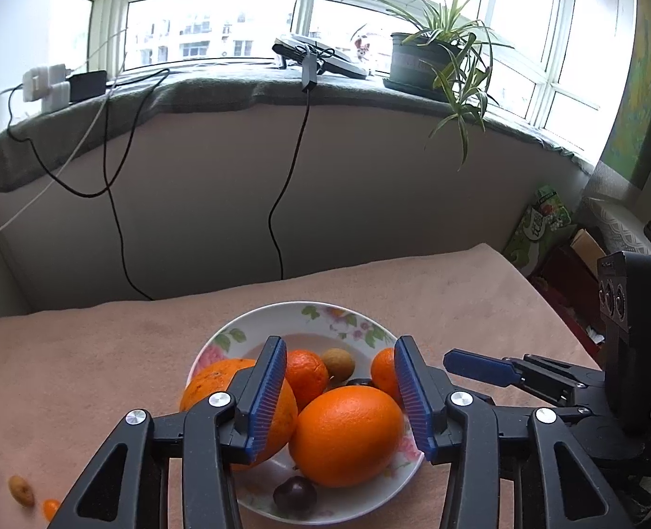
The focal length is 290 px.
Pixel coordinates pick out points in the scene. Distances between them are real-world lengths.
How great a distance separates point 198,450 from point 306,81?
1.208 feet

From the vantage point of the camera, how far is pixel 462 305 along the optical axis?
318 millimetres

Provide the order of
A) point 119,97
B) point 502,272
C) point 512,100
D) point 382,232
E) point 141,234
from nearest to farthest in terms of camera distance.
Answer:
point 119,97
point 141,234
point 502,272
point 382,232
point 512,100

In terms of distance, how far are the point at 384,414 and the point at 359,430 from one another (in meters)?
0.019

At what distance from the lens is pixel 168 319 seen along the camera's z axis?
25.3 cm

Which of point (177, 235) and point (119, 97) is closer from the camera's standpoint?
point (119, 97)

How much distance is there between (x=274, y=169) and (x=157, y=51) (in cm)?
92.1

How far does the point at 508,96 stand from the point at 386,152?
159.4cm

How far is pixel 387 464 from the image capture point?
0.146 m

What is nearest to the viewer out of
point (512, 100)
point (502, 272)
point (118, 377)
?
point (118, 377)

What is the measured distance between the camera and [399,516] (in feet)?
0.468

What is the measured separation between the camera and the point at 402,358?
104mm

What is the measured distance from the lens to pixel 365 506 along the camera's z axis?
0.429 feet

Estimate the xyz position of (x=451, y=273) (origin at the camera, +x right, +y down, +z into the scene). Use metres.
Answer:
(0.167, 0.012, 0.364)

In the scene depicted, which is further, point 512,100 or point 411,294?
point 512,100

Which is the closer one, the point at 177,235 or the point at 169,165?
the point at 169,165

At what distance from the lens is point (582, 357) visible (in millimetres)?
258

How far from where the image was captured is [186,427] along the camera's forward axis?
64mm

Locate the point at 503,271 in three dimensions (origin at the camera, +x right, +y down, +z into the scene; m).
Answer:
(0.266, 0.010, 0.382)

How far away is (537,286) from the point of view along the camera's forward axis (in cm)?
66.9

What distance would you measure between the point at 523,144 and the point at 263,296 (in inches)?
24.91

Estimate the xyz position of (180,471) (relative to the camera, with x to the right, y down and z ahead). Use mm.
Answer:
(-107, 147, 152)

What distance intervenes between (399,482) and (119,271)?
0.439 m
